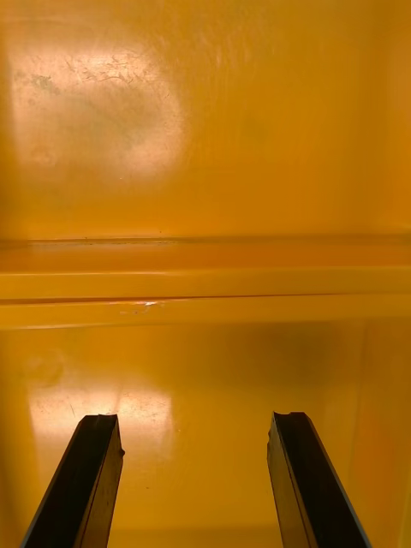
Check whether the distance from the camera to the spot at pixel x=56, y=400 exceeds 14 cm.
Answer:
yes
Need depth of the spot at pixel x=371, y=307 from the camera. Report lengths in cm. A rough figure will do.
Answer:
18 cm.
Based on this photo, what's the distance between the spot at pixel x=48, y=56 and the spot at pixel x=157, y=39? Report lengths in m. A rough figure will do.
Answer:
About 0.07 m, straight-line.
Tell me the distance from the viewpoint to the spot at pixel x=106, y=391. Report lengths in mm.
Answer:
Close to 265 mm.
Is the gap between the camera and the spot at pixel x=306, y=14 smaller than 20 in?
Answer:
yes
